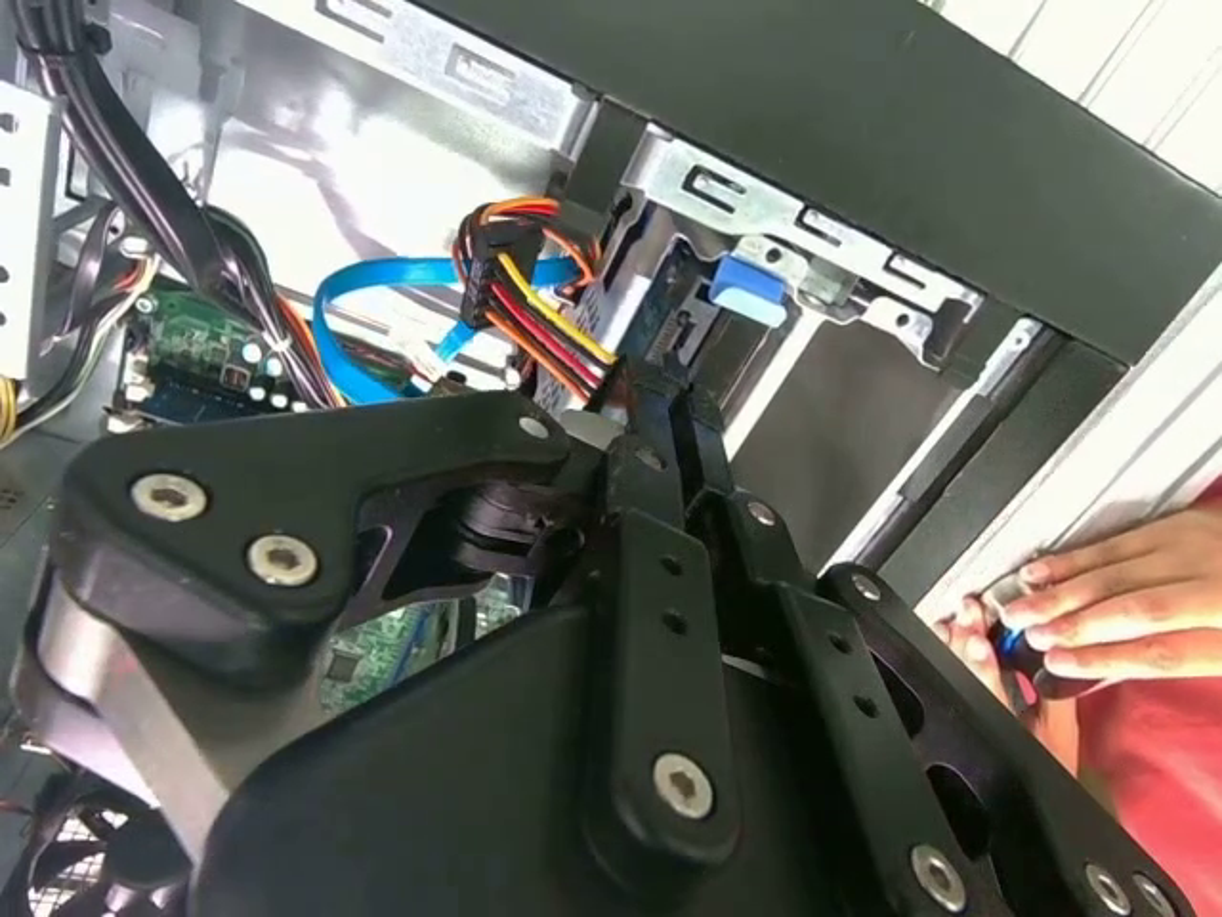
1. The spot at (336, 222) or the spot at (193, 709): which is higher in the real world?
the spot at (193, 709)
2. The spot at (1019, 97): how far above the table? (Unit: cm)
17.5 cm
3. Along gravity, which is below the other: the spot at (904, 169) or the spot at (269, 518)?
the spot at (904, 169)
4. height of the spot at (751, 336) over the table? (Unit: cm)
15.5 cm
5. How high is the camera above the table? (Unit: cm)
31.7 cm
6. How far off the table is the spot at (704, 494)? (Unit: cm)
21.2 cm
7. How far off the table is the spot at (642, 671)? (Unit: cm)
26.6 cm
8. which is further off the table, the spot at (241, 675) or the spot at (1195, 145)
the spot at (241, 675)
